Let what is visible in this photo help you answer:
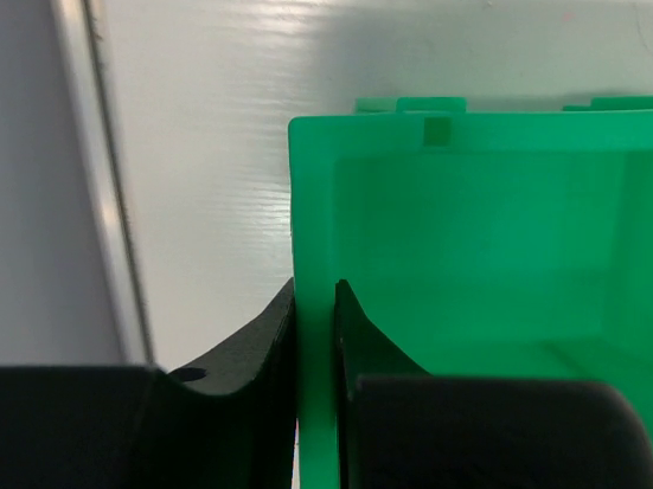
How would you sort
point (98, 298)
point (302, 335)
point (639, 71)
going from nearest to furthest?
1. point (302, 335)
2. point (639, 71)
3. point (98, 298)

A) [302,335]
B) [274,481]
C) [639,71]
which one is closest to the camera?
[274,481]

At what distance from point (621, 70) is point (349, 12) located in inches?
4.61

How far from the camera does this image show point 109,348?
26.1cm

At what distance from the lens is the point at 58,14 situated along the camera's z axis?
0.630ft

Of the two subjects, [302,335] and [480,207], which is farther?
[480,207]

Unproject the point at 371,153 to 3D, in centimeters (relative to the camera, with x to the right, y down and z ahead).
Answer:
(1.1, -2.2, 10.9)

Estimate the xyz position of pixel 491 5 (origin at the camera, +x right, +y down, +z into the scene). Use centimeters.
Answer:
(6.6, -9.6, 18.1)

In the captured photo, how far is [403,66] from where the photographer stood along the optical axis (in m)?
0.192

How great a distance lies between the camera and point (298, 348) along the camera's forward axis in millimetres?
122

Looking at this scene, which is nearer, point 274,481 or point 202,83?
point 274,481

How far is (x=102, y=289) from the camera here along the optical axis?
0.816 ft

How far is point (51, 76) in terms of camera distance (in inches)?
8.01

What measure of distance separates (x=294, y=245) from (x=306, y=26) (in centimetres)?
11.5

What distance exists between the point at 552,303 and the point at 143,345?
8.38 inches

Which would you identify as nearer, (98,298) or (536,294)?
(536,294)

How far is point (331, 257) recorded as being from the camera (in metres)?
0.116

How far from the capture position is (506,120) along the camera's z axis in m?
0.107

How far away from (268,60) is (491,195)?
11.2 cm

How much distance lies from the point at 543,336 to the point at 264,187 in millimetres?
149

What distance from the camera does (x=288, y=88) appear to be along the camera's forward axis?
0.646 feet

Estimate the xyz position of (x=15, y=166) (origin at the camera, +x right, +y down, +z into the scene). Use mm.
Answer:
(-135, -34, 202)
